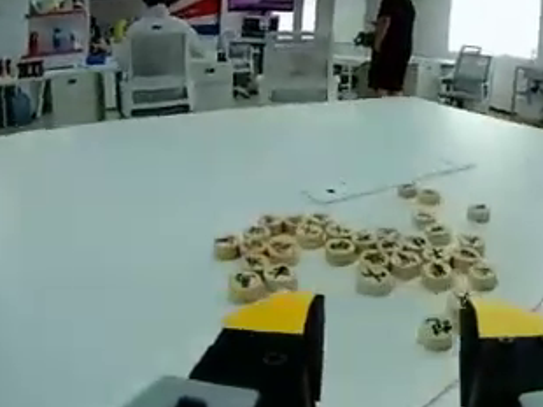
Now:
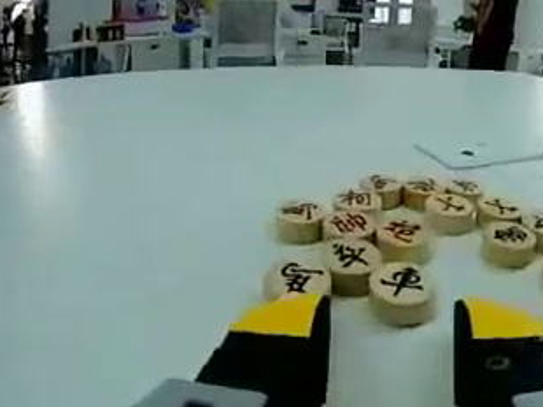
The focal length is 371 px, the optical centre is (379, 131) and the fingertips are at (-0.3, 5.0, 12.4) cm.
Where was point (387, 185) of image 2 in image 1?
[274, 221]
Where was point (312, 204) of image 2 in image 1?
[232, 235]
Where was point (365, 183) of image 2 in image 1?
[260, 221]
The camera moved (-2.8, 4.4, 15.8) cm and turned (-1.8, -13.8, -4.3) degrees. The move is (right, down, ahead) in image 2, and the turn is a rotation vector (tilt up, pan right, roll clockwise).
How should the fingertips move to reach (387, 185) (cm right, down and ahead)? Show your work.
Match in image 1: (274, 221)
Lens distortion: too large to triangulate
Depth: about 22.6 cm
Right of the camera = (x - centre x) * depth / focal length = (387 - 379) * 22.6 / 371 = 0.5 cm
Down from the camera = (y - centre y) * depth / focal length = (185 - 131) * 22.6 / 371 = 3.3 cm
Offset = (right, down, depth) - fingertips = (0.5, 3.3, 22.6) - (-0.3, 5.0, 12.4) = (0.8, -1.7, 10.2) cm
Between the fingers? no
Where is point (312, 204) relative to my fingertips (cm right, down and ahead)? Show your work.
Match in image 1: (232, 235)
Lens distortion: too large to triangulate
Depth: about 19.4 cm
Right of the camera = (x - centre x) * depth / focal length = (312 - 379) * 19.4 / 371 = -3.5 cm
Down from the camera = (y - centre y) * depth / focal length = (204 - 131) * 19.4 / 371 = 3.8 cm
Offset = (right, down, depth) - fingertips = (-3.5, 3.8, 19.4) - (-0.3, 5.0, 12.4) = (-3.2, -1.2, 7.0) cm
Between the fingers? no
